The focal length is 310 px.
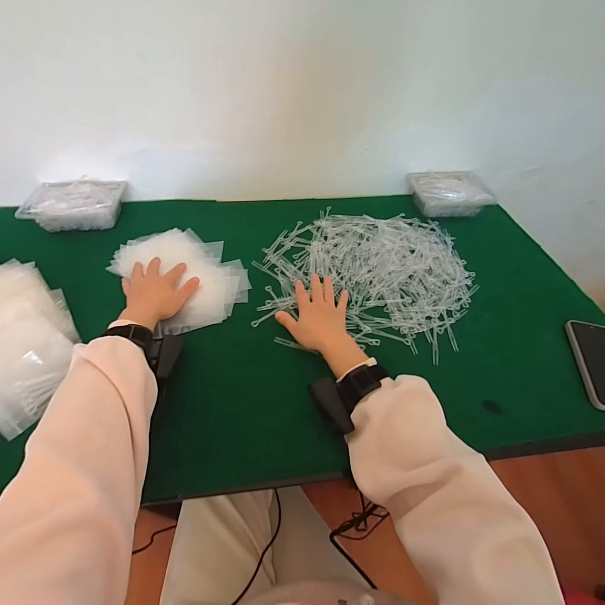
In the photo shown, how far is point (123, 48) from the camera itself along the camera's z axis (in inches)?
27.08

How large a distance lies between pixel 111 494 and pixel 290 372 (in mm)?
294

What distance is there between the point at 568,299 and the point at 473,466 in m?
0.431

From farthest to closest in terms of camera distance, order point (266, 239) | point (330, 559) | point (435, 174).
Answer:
point (435, 174) → point (266, 239) → point (330, 559)

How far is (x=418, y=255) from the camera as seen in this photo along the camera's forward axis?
24.22 inches

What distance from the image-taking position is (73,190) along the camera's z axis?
24.82 inches

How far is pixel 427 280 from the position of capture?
58.0 centimetres

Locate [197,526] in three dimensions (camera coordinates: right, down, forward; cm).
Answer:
(-15.9, 33.8, 46.1)

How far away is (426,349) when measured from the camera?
49.1 centimetres

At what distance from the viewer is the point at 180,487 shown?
1.454 feet

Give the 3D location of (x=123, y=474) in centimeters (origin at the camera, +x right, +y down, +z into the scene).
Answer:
(-16.8, 16.3, 28.9)

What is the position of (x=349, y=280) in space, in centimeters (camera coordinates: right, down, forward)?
(8.9, -4.2, 57.9)

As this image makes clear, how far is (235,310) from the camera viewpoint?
0.518 m

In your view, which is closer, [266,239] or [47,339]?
[47,339]

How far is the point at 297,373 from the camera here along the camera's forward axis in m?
0.513

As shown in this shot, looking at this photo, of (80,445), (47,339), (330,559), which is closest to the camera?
(80,445)

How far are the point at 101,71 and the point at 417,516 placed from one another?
0.990 metres

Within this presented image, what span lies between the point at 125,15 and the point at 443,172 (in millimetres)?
793

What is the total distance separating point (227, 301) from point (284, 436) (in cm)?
24.2

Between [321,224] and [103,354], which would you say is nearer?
[103,354]

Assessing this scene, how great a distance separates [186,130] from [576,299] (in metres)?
0.931

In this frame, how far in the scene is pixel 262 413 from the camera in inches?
19.79

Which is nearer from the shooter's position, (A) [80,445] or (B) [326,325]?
(A) [80,445]
